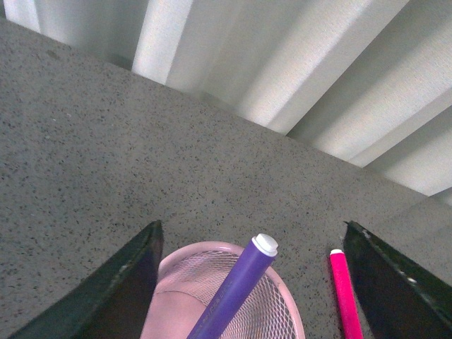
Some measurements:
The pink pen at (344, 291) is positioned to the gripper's right.
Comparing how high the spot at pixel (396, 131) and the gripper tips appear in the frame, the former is higher.
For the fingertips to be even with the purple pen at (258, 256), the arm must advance 18 mm.
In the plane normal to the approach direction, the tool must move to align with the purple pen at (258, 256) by 6 mm right and 30 mm down.
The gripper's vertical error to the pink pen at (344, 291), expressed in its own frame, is 178 mm down.
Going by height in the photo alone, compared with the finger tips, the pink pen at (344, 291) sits lower.
